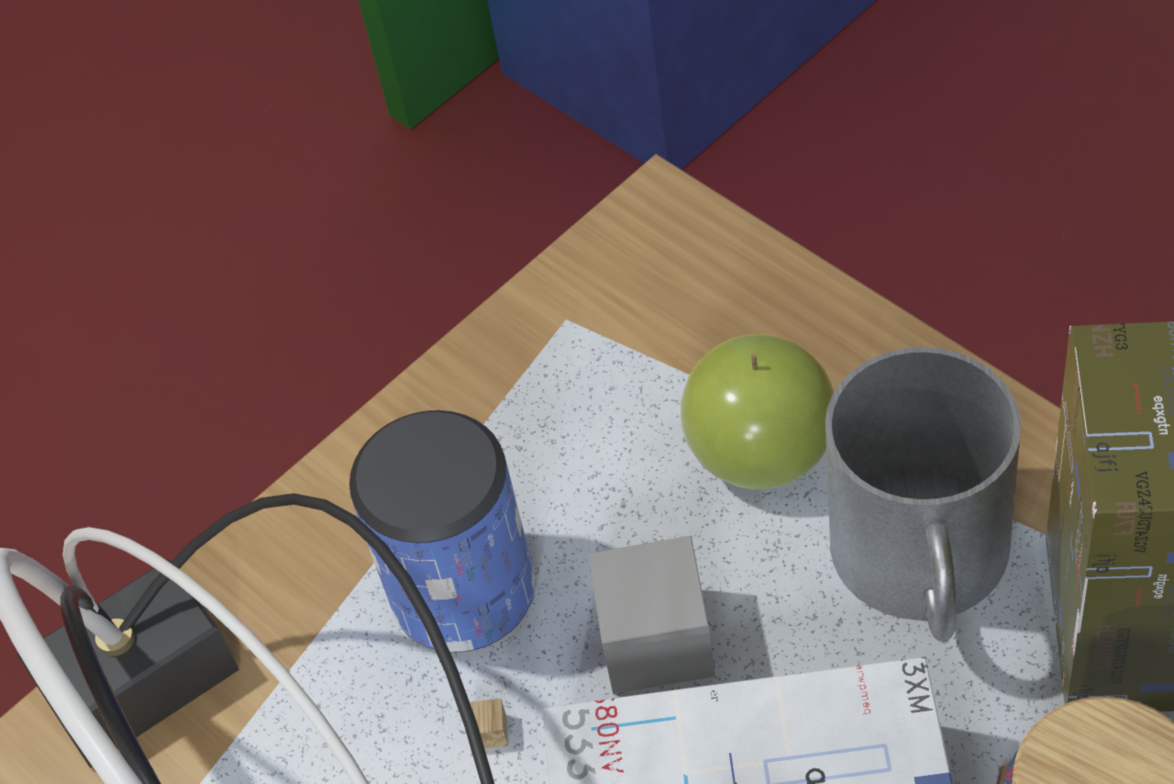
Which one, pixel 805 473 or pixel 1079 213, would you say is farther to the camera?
pixel 1079 213

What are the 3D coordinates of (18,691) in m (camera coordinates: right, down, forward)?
(-0.506, 0.267, 1.893)

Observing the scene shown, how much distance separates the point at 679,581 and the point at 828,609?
8.7cm

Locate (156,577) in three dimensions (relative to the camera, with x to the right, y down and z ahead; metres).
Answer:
(-0.207, 0.089, 1.021)

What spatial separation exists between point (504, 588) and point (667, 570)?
8.0 cm

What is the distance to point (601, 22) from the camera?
6.741ft

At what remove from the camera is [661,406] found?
1130 millimetres

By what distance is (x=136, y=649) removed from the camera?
1.02 m

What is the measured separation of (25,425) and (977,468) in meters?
1.26

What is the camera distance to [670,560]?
1.01m

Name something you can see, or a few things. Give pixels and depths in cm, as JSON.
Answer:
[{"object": "block", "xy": [491, 722], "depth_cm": 101.0}, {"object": "mug", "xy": [922, 453], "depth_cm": 107.1}]

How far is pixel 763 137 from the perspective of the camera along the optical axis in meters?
2.19

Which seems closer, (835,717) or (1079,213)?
(835,717)

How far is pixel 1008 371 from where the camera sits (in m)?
1.98

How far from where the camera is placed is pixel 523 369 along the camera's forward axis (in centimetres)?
115.5

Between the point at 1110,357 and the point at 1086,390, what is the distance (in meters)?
0.02

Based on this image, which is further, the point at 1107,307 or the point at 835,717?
the point at 1107,307

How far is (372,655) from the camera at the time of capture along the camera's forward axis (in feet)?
3.47
